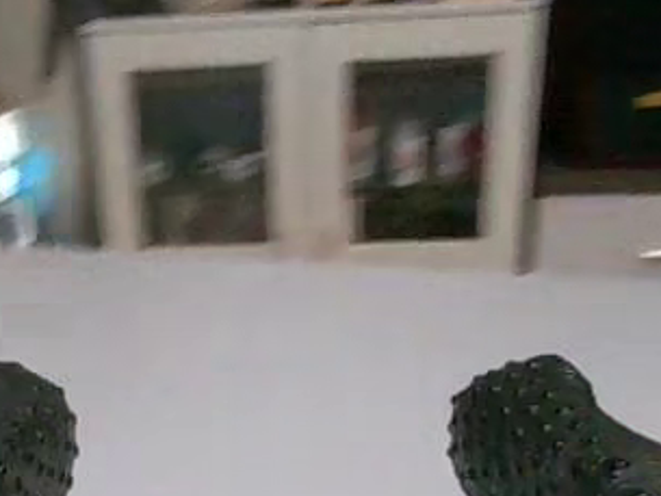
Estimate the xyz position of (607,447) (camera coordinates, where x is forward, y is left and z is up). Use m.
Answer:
(0.080, -0.024, -0.018)

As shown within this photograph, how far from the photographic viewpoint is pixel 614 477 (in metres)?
0.076

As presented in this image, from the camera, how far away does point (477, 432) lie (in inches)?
4.01

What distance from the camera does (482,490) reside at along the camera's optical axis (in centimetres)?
10.1

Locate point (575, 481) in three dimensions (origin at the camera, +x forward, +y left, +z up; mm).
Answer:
(80, -22, -21)

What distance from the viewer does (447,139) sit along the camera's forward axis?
1.195 meters

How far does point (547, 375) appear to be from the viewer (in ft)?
0.310

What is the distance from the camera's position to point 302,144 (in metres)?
1.190

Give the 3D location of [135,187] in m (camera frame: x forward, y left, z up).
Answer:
(1.216, 0.273, 0.085)

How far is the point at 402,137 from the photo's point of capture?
3.930 feet

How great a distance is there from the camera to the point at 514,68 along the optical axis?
1142 millimetres

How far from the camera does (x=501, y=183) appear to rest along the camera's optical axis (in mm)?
1182
